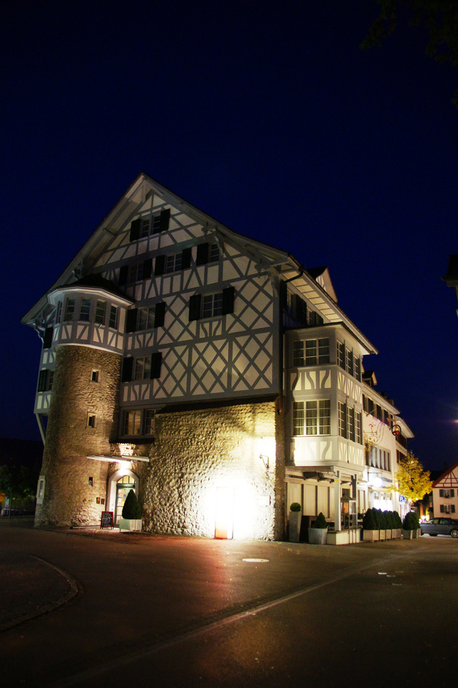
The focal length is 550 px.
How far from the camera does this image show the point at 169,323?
86.8ft

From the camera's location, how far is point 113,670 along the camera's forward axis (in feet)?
17.2

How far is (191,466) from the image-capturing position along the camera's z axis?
2378 centimetres

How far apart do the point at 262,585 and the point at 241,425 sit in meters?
12.5

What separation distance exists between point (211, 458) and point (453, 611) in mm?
15609

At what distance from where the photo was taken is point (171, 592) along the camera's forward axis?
9.34 metres

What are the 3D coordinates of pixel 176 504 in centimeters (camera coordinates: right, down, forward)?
(-229, 696, 2381)

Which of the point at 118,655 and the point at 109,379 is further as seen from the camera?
the point at 109,379

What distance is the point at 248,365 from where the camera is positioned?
2336cm

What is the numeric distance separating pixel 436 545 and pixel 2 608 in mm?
21649

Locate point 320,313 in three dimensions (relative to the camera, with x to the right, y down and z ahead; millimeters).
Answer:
(4700, -1550, 28188)

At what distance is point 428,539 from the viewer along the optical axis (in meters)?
30.5

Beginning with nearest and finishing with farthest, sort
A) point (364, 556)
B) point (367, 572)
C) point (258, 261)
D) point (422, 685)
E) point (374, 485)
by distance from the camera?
point (422, 685) → point (367, 572) → point (364, 556) → point (258, 261) → point (374, 485)

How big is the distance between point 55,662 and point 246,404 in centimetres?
1753

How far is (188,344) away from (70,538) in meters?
9.80

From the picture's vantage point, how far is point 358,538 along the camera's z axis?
2325cm

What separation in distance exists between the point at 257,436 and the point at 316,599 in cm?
1309

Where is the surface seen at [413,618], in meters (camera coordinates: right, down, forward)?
(2.57, 3.82, 7.65)

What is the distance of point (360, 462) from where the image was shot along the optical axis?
24078mm

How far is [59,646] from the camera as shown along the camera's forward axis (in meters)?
5.94

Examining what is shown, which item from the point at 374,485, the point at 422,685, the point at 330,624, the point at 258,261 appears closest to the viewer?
the point at 422,685

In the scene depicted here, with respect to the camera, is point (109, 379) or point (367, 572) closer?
point (367, 572)

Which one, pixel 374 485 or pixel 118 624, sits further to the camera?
pixel 374 485
